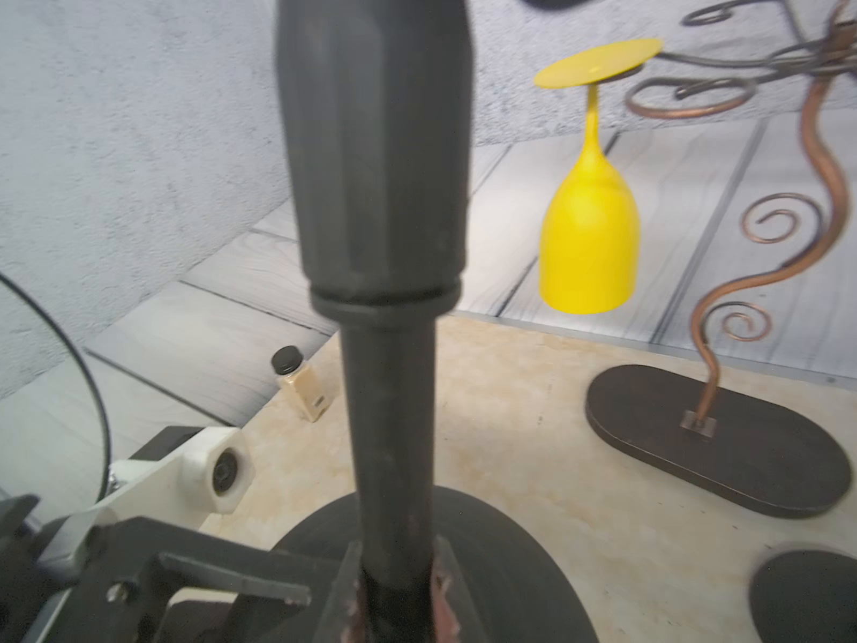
[request] The spice bottle at [298, 380] is how far from the camera?
[reply] Around 49.3 cm.
[request] I'm aiming for the spice bottle at [298, 380]: left or right from here?
[reply] Left.
